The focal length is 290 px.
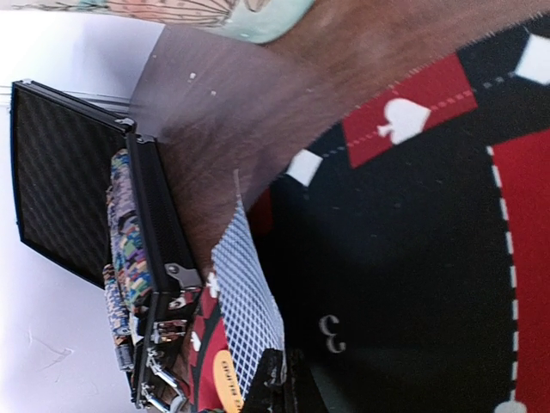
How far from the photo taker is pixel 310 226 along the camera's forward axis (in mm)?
101

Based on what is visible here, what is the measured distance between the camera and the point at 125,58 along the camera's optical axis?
0.41 metres

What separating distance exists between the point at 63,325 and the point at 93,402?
174 mm

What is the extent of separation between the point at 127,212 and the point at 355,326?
199 millimetres

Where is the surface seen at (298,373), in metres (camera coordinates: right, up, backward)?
(0.005, -0.048, -0.073)

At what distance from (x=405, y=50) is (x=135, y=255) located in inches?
7.74

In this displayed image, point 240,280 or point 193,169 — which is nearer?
point 240,280

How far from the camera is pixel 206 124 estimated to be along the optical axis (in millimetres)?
183

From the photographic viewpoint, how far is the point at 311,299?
0.10 m

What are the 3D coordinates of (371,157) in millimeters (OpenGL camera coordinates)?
(27, 14, -82)

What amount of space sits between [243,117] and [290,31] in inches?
1.96

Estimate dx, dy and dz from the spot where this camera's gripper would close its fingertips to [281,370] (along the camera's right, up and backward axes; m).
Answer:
(-0.001, 0.005, 0.015)

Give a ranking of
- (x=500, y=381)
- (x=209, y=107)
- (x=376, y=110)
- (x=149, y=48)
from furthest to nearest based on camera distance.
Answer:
1. (x=149, y=48)
2. (x=209, y=107)
3. (x=376, y=110)
4. (x=500, y=381)

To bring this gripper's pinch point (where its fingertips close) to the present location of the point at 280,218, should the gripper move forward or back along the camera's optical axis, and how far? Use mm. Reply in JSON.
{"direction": "forward", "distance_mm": 22}

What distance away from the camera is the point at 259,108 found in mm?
134

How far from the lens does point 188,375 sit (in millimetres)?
199

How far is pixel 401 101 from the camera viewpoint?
0.243 feet

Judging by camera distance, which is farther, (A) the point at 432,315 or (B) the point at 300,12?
(B) the point at 300,12

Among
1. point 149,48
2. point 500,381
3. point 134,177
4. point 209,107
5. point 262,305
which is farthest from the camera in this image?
point 149,48

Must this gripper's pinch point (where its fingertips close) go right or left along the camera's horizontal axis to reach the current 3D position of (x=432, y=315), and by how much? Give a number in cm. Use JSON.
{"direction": "right", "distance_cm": 3.8}

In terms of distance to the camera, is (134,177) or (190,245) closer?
(190,245)

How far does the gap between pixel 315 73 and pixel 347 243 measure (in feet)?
0.21

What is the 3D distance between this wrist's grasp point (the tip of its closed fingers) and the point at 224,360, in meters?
0.07

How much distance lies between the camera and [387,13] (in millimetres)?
78

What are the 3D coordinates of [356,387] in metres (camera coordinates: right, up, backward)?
(0.025, -0.060, -0.080)

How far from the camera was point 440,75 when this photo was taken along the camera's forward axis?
64 mm

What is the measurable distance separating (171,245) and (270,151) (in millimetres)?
107
